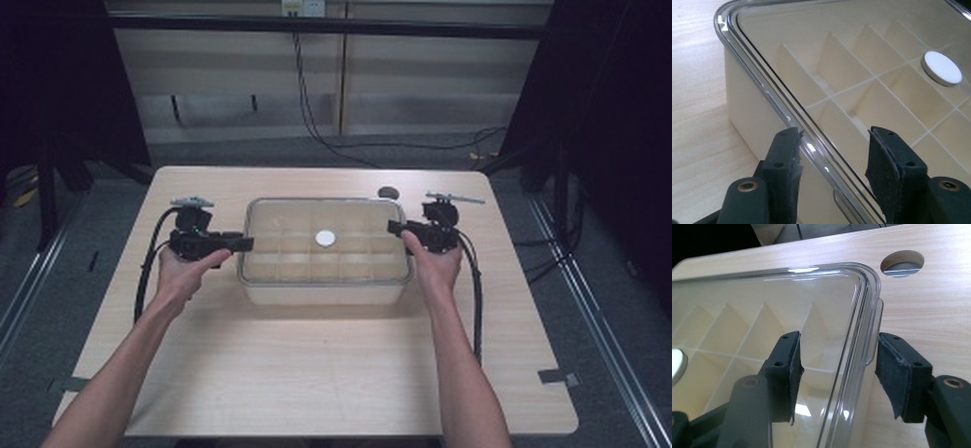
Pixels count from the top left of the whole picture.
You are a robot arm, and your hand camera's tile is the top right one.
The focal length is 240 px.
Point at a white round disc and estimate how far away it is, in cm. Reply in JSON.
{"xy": [940, 67], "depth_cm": 18.8}
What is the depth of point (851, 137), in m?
0.174
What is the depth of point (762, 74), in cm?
12.1
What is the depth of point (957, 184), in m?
0.067
